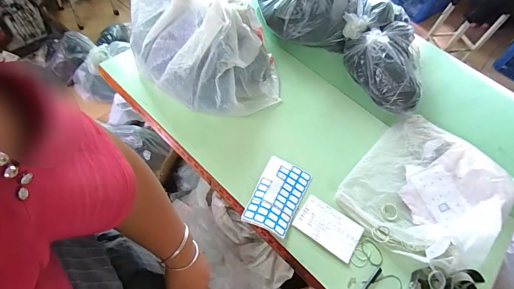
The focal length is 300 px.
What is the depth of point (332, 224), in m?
0.767
